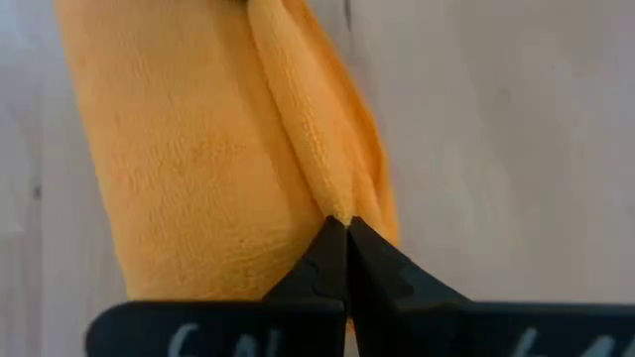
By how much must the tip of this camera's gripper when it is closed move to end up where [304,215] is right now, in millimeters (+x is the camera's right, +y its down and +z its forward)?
(-15, -6, 7)

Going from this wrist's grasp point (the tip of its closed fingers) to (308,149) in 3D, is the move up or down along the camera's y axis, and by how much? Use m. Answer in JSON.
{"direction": "up", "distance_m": 0.029}

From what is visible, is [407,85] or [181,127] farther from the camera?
[407,85]

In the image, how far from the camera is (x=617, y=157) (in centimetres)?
14.2

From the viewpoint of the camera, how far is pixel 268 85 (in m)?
0.127

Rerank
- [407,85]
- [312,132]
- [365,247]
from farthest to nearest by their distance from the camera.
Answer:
[407,85] → [312,132] → [365,247]

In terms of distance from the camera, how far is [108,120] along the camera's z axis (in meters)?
0.122

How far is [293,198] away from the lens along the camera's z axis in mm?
117

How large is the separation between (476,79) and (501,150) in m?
0.034

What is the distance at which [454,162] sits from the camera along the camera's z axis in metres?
0.137

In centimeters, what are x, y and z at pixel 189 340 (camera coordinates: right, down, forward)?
(-1.4, 1.8, 3.6)

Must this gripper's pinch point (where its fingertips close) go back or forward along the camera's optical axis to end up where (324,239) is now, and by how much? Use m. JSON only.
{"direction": "back", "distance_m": 0.023}

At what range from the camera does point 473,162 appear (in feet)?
0.452

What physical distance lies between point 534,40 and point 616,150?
0.204 feet

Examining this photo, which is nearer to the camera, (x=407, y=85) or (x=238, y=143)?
(x=238, y=143)

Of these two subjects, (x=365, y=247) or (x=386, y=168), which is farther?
(x=386, y=168)

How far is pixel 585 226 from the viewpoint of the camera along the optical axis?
13.4 centimetres

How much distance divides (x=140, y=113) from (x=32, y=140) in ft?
0.168

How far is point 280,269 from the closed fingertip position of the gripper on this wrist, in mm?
27

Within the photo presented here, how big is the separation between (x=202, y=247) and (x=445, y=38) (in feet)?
0.460

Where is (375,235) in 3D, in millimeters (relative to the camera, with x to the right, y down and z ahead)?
(16, 16, 90)

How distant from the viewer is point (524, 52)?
0.151m

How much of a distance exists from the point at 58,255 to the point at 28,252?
1.1 cm

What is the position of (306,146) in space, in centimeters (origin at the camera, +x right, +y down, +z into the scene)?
(-0.4, -1.2, 11.6)

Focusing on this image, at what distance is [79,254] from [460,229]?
0.150m

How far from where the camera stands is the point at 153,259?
4.47 inches

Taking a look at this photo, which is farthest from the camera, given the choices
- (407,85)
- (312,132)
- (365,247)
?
(407,85)
